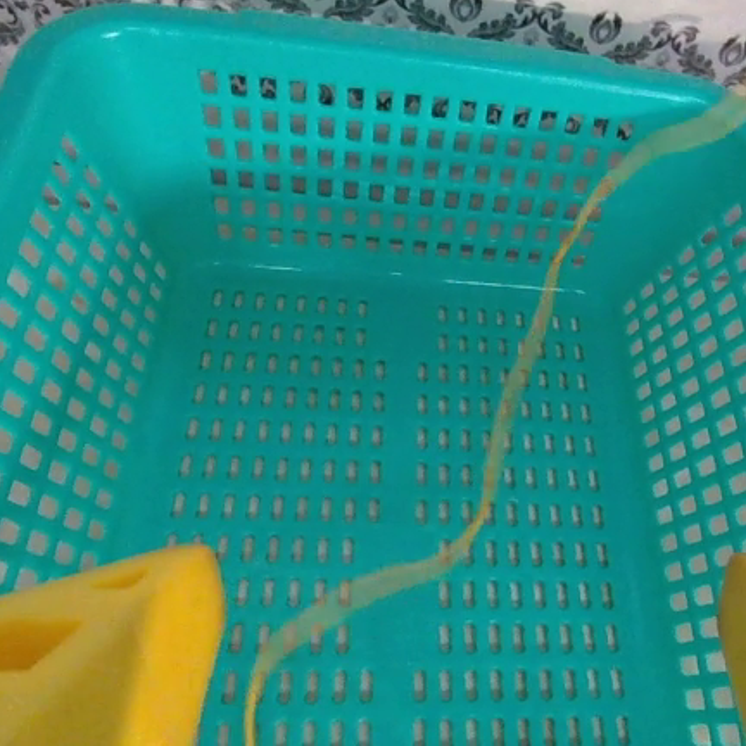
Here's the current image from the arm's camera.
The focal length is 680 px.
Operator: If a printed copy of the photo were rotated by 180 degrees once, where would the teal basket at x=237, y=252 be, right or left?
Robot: right
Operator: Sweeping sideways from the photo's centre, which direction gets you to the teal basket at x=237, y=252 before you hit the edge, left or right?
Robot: left
